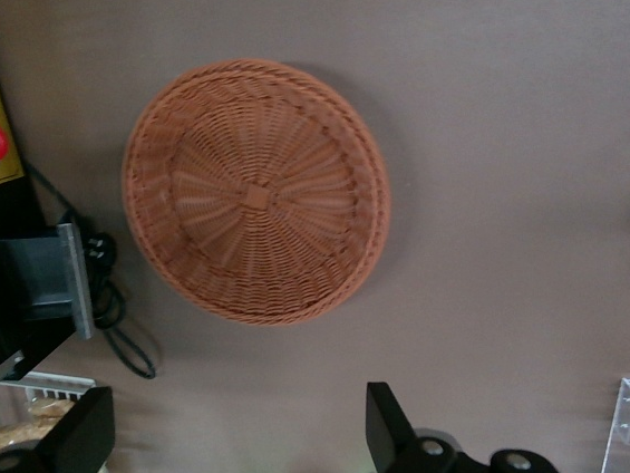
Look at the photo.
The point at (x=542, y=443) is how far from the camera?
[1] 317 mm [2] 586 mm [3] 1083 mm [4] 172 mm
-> 2
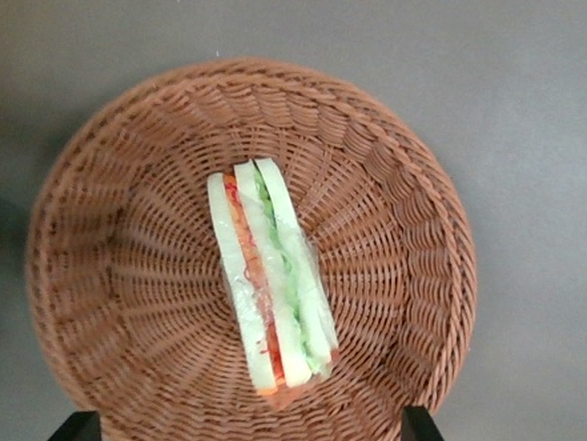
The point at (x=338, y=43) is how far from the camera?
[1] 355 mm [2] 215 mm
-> 1
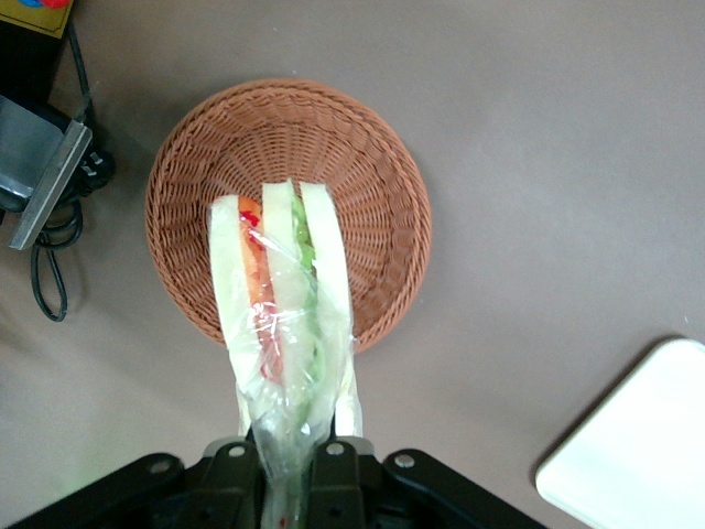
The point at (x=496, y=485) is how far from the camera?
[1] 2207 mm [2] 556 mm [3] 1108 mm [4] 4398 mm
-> 2
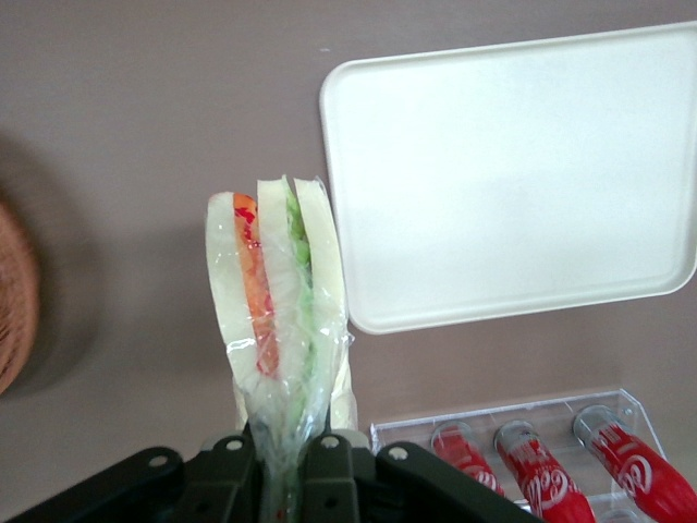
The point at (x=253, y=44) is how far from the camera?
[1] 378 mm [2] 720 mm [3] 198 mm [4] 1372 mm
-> 1
